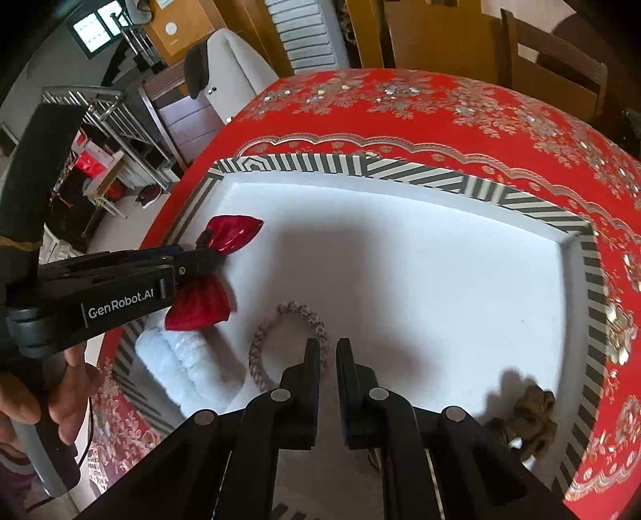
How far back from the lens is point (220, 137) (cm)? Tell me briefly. That's 30.1 cm.
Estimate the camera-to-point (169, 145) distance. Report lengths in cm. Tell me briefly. Roughly 66.3 cm from the viewpoint.
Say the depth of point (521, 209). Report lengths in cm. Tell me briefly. The camera is 12.4 cm from point (521, 209).
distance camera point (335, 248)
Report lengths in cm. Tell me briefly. Somewhere near 16.9 cm.
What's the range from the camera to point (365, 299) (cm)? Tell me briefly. 15.0 cm, roughly.
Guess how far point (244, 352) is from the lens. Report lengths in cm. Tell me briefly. Approximately 15.7 cm.
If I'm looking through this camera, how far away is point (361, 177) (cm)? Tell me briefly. Depth: 16.9 cm.
